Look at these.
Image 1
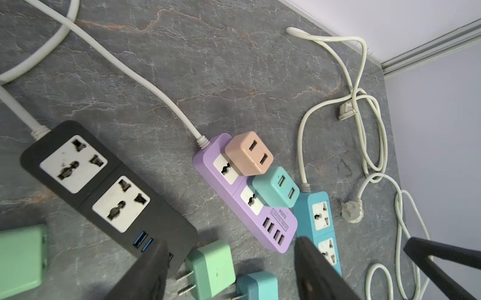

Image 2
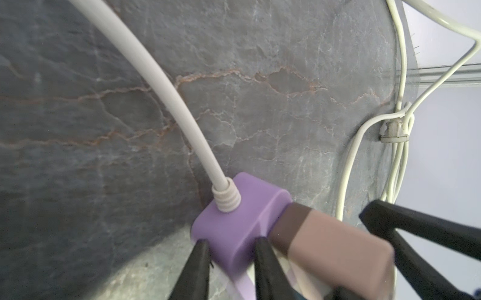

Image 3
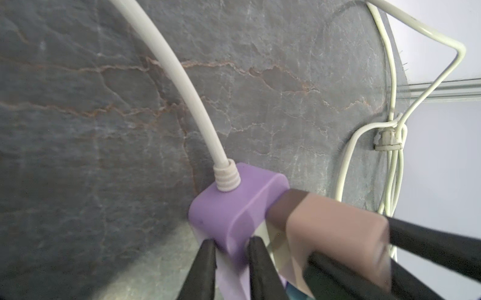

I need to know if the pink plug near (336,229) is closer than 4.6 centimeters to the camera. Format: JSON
{"result": false}
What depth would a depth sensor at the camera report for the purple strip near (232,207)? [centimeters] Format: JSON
{"result_cm": 9.7}
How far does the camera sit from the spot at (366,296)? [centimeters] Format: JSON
{"result_cm": 7.2}
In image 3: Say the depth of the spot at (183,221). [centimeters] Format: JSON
{"result_cm": 10.9}
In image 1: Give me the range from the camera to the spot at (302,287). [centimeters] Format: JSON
{"result_cm": 9.2}
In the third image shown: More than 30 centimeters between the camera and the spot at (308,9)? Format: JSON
{"result": false}
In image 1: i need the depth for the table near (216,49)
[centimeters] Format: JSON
{"result_cm": 29.5}
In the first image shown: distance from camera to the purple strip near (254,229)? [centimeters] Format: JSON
{"result_cm": 27.0}
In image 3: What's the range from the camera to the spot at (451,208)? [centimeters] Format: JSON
{"result_cm": 49.7}
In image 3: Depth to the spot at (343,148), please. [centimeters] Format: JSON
{"result_cm": 25.1}
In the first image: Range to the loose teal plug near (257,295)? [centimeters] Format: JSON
{"result_cm": 24.7}
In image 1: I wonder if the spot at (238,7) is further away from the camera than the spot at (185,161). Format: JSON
{"result": true}
